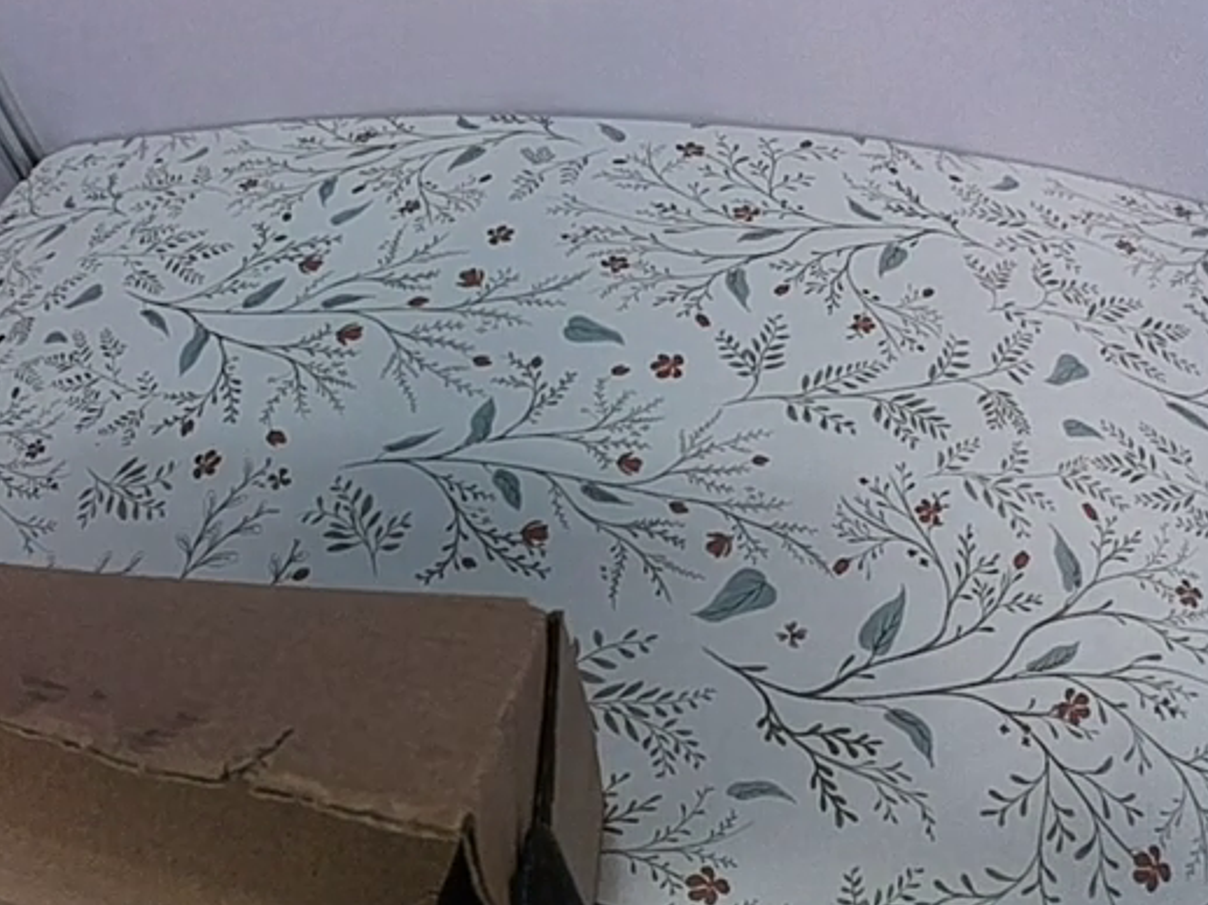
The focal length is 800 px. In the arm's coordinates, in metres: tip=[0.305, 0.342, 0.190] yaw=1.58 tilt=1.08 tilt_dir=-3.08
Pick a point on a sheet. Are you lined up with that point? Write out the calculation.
Sheet: pixel (850, 428)
Going straight down, the gripper lands at: (506, 858)
Offset right in the picture ~ 0.143 m
Offset up in the picture ~ 0.197 m
Picture right, in the arm's axes = (cos(yaw), sin(yaw)) = (cos(1.58), sin(1.58)) = (-0.009, 1.000)
Picture up, in the arm's axes = (-sin(yaw), cos(yaw)) = (-1.000, -0.009)
Move = offset right * picture right + offset up * picture up = 0.143 * (-0.009, 1.000) + 0.197 * (-1.000, -0.009) = (-0.198, 0.141) m
New position = tip + move = (0.305, 0.342) + (-0.198, 0.141) = (0.107, 0.483) m
Distance to move = sqrt((-0.198)**2 + 0.141**2) = 0.243 m
Lined up (within 0.02 m)? 0.243 >= 0.02, so no
